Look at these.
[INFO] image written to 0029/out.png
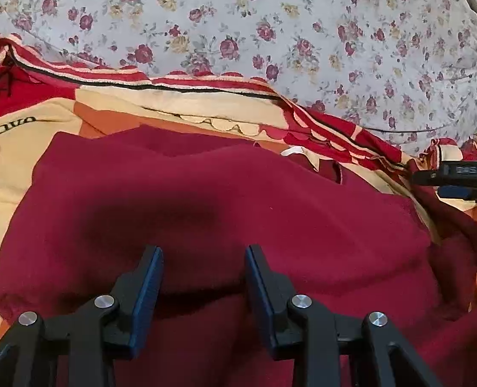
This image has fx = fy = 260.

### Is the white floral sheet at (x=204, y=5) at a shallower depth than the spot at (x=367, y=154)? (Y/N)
Y

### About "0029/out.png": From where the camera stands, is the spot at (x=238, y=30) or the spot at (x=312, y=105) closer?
That's the spot at (x=238, y=30).

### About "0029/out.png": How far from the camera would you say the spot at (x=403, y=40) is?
About 378 millimeters from the camera.

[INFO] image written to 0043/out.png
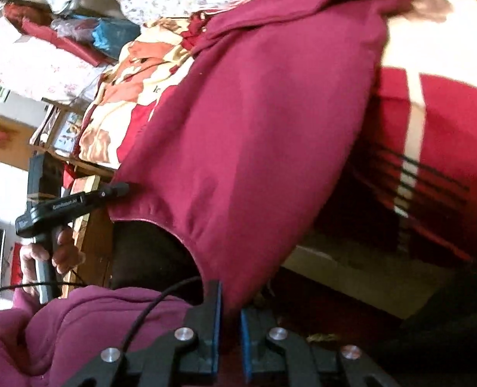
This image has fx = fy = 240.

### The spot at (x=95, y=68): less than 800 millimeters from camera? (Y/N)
N

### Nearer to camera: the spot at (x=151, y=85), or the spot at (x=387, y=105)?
The closer one is the spot at (x=387, y=105).

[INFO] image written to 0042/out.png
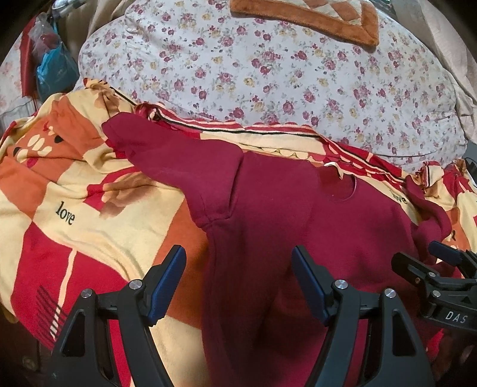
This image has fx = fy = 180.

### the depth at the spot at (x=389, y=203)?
I'd estimate 255 millimeters.

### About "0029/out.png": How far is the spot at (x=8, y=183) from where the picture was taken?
Around 132 millimeters.

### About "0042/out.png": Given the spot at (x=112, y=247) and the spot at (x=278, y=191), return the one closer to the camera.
The spot at (x=112, y=247), I think.

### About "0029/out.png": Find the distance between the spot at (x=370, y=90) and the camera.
Approximately 380 millimeters.

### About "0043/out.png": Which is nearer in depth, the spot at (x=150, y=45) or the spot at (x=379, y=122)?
The spot at (x=379, y=122) is nearer the lens.

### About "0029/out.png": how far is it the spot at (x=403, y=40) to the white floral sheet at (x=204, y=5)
Around 395 millimeters, point to point.

